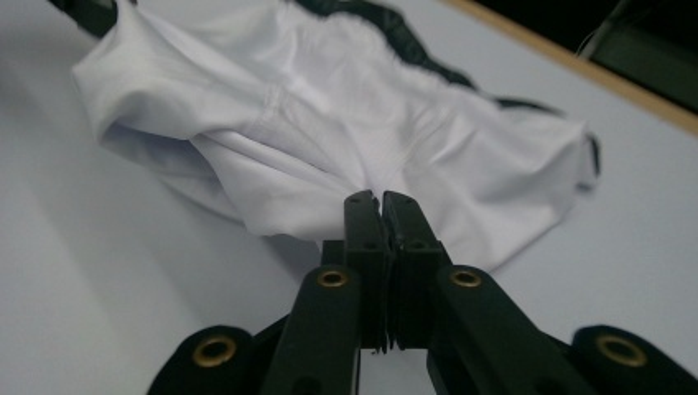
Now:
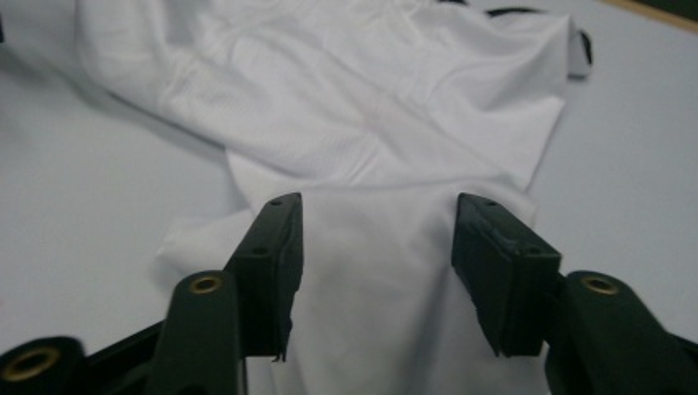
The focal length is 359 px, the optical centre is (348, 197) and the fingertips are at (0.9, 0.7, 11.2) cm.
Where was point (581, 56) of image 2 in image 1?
[589, 166]
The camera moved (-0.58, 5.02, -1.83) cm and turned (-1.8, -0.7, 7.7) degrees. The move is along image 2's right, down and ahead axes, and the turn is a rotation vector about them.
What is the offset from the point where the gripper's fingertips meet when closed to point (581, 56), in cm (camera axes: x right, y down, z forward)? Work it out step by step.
Match in image 1: (589, 166)
Lens distortion: small
Corrected for the turn = (589, 166) rotated by (1.8, 0.7, -7.7) degrees = (589, 122)
Shift in y = 122 - 56 = 66 px
Pixels from centre = 122 - 197 = -75 px
Depth = (focal length · move down - pixels from centre · move ahead) / shift = (359 · 5.02 - (-75) · (-1.83)) / 66 = (1802.18 - 137.25) / 66 = 1664.93 / 66 = 25.2 cm
Right of the camera ≈ 16.6 cm
Down from the camera ≈ -10.0 cm
From the fingertips = (right, down, depth) - fingertips = (16.6, -10.0, 25.2) - (0.9, 0.7, 11.2) = (15.7, -10.7, 14.0) cm
Between the fingers? no
